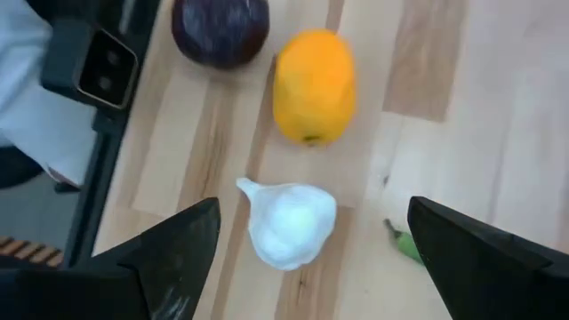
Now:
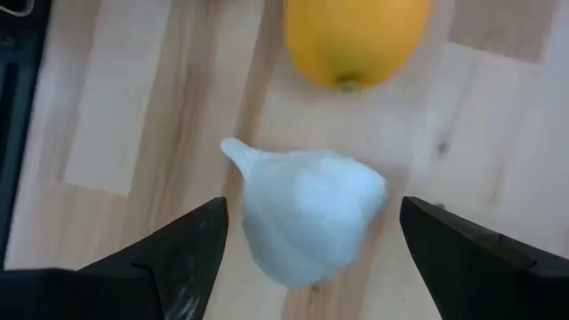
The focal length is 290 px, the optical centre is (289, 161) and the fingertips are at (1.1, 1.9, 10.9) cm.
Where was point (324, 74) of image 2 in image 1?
[297, 136]
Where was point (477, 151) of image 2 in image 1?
[410, 181]
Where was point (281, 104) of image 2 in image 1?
[275, 155]
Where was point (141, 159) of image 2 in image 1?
[183, 193]
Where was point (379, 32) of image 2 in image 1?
[323, 114]
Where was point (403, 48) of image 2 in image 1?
[340, 121]
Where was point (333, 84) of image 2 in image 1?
[303, 142]
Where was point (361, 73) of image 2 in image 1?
[317, 136]
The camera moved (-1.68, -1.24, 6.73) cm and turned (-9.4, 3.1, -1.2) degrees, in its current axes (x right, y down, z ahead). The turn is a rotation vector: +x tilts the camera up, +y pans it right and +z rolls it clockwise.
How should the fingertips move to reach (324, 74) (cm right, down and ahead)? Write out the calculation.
In image 1: (297, 136)
Lens distortion: small
Without the rotation = (297, 136) rotated by (9.4, -3.1, 1.2) degrees = (282, 87)
Disparity in x = 282 − 324 = -42 px
Pixels from centre = 282 − 289 = -7 px
Depth = (focal length × move right − pixels from centre × move ahead) / disparity = (290 × (-1.68) − (-7) × 6.73) / (-42) = (-487.2 − (-47.11)) / (-42) = -440.09 / (-42) = 10.5 cm
Right of the camera = (x − centre x) × depth / focal length = (324 − 289) × 10.5 / 290 = 1.3 cm
Down from the camera = (y − centre y) × depth / focal length = (74 − 161) × 10.5 / 290 = -3.1 cm
From the fingertips = (right, down, depth) − fingertips = (1.3, -3.1, 10.5) − (1.1, 1.9, 10.9) = (0.2, -5.0, -0.4) cm
Between the fingers? no
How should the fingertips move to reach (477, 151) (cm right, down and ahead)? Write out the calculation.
In image 1: (410, 181)
Lens distortion: small
Without the rotation = (410, 181) rotated by (9.4, -3.1, 1.2) degrees = (392, 136)
Disparity in x = 392 − 477 = -85 px
Pixels from centre = 392 − 289 = 103 px
Depth = (focal length × move right − pixels from centre × move ahead) / disparity = (290 × (-1.68) − 103 × 6.73) / (-85) = (-487.2 − 693.19) / (-85) = -1180.39 / (-85) = 13.9 cm
Right of the camera = (x − centre x) × depth / focal length = (477 − 289) × 13.9 / 290 = 9.0 cm
Down from the camera = (y − centre y) × depth / focal length = (151 − 161) × 13.9 / 290 = -0.5 cm
From the fingertips = (right, down, depth) − fingertips = (9.0, -0.5, 13.9) − (1.1, 1.9, 10.9) = (7.9, -2.4, 3.0) cm
Between the fingers? no
